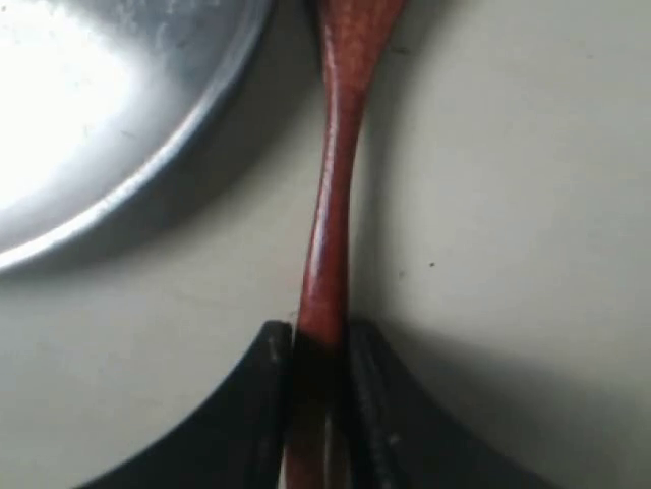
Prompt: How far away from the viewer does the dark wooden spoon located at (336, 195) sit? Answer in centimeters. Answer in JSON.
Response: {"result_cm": 10.7}

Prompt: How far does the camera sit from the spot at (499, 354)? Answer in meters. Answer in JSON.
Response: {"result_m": 0.126}

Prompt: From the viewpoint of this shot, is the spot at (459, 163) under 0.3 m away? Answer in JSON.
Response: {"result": true}

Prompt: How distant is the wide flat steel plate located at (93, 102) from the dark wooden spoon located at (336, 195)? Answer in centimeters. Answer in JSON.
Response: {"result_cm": 6.8}

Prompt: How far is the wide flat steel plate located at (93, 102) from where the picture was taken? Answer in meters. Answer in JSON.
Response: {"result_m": 0.127}

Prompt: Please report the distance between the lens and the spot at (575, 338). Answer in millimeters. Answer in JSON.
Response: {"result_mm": 126}

